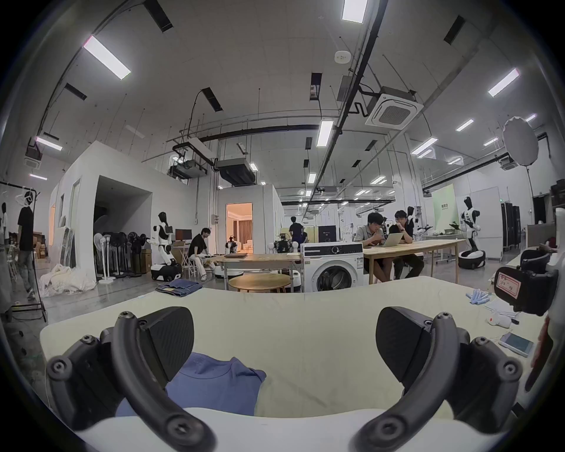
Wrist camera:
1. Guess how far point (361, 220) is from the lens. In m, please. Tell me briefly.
It's 8.3 meters away.
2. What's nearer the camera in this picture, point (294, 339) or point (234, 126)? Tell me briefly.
Point (294, 339).
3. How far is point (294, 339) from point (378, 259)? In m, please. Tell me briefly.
It's about 2.1 meters.
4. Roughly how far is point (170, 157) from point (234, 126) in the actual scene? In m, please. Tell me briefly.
Looks like 2.9 meters.
